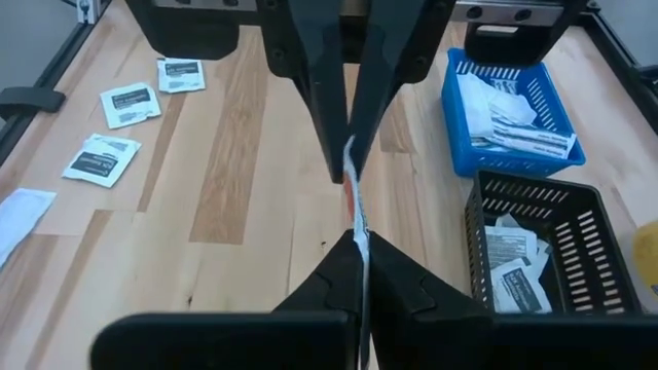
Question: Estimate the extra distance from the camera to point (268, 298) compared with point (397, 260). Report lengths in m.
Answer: about 0.183 meters

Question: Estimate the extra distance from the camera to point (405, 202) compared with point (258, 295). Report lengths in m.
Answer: about 0.060 meters

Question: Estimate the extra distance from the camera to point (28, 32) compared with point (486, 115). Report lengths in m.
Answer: about 0.069 meters

